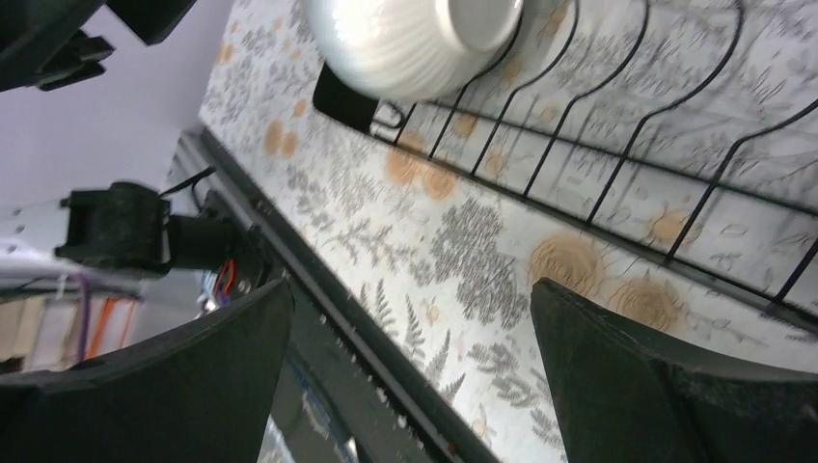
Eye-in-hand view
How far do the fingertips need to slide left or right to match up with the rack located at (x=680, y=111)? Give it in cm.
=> right: 12.3cm
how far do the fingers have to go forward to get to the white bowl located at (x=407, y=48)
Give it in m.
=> approx. 0.107m
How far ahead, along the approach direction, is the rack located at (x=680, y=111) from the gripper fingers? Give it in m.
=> approx. 0.083m
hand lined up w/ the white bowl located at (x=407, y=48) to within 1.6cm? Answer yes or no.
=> no
